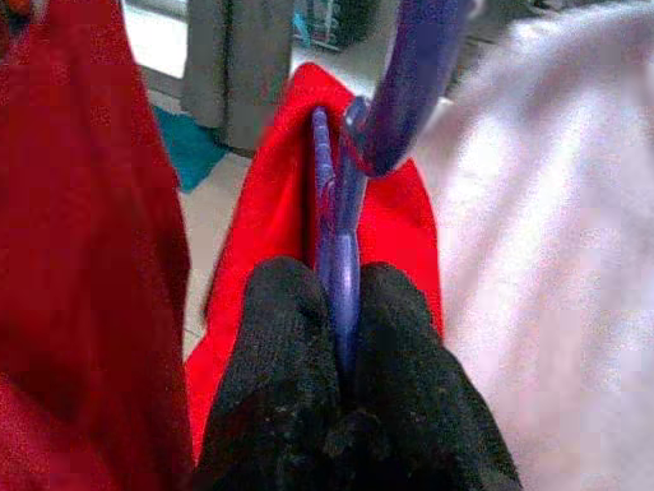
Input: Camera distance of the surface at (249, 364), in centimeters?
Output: ~6.6 centimeters
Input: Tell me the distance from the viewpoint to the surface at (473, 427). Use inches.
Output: ~2.4 inches
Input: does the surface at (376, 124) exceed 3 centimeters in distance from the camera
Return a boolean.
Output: true
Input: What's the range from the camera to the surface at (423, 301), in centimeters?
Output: ~8.4 centimeters
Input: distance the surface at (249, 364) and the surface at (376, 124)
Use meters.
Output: ~0.034 meters
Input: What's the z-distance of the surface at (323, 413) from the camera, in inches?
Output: ~2.5 inches
